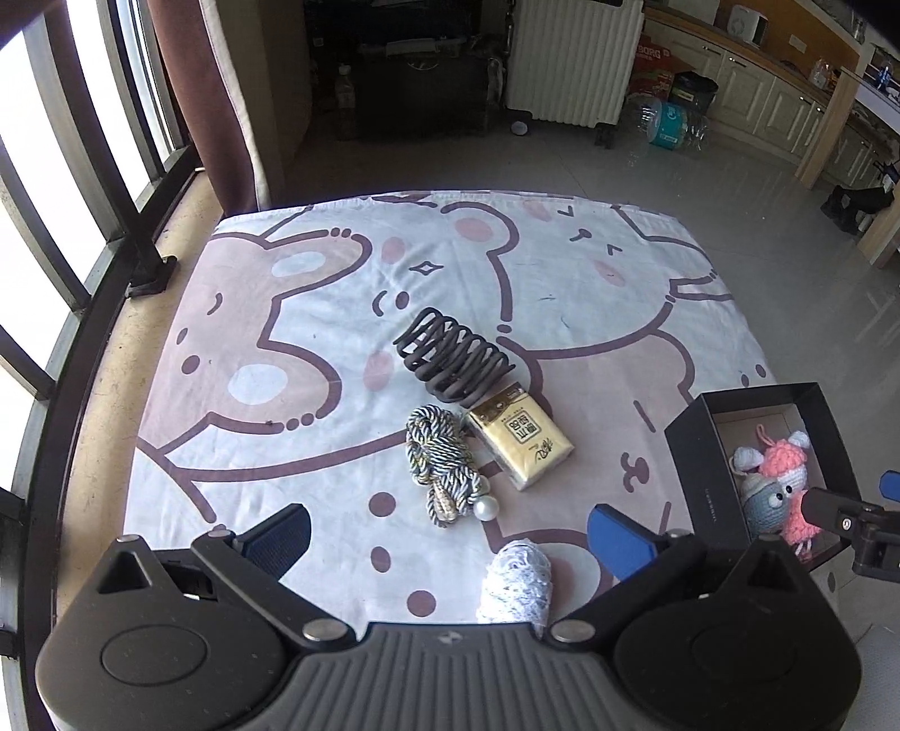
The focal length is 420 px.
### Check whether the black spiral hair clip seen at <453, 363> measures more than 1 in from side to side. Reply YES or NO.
YES

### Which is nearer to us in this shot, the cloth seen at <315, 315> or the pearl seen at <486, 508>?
It's the pearl.

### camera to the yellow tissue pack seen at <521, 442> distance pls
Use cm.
Looks like 32.5 cm.

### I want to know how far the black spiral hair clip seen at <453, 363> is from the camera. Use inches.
Approximately 13.4 in.

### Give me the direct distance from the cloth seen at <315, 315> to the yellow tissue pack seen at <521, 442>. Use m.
approx 0.251 m

